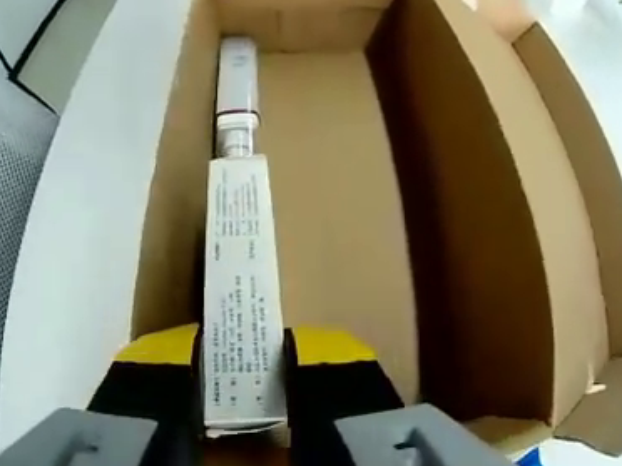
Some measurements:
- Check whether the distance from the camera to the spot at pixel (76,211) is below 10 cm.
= No
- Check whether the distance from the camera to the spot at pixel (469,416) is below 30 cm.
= Yes
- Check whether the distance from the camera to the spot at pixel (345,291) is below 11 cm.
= No
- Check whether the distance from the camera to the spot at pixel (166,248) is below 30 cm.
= Yes
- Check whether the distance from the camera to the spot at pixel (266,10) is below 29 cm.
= Yes
